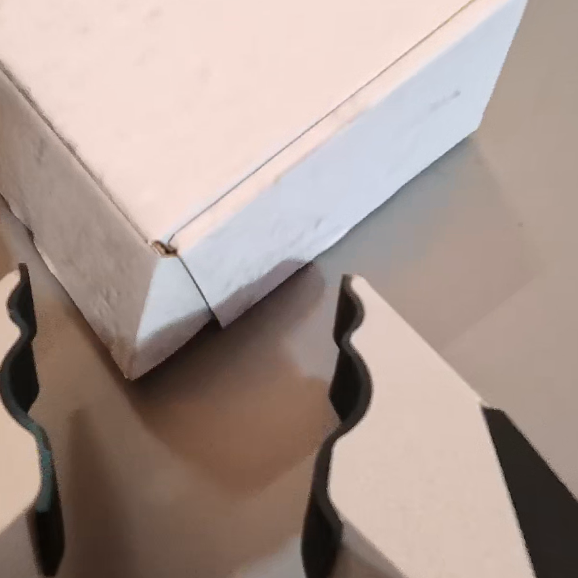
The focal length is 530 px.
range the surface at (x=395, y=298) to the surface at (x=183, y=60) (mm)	91
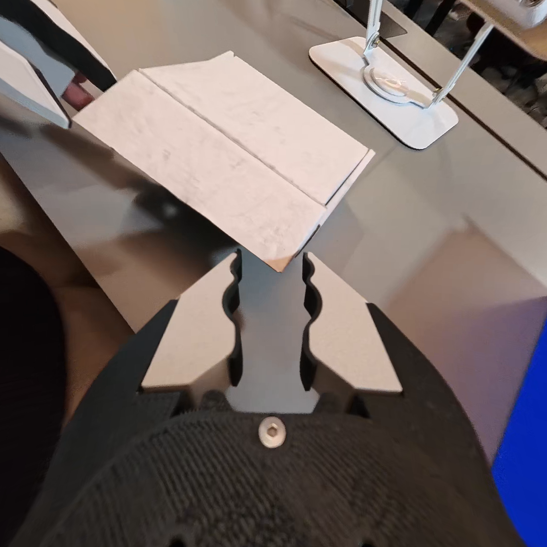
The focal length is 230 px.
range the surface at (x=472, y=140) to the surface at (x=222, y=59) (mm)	398
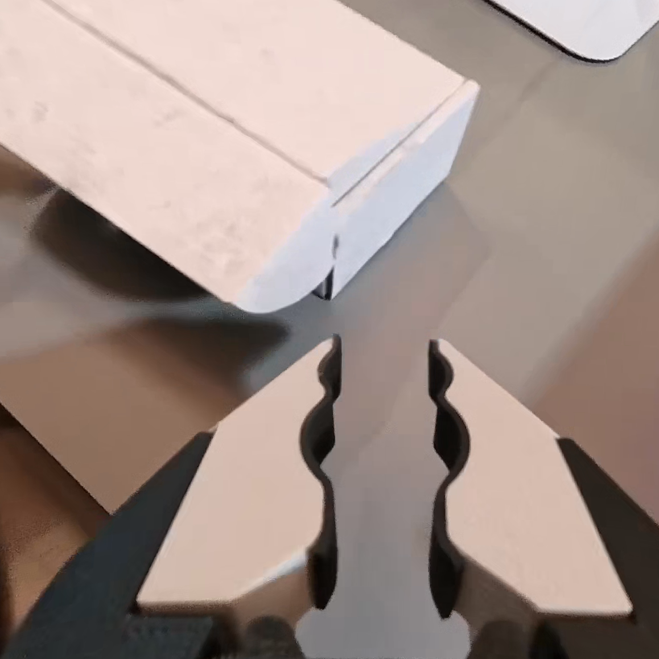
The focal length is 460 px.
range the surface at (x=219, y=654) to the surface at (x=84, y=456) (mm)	144
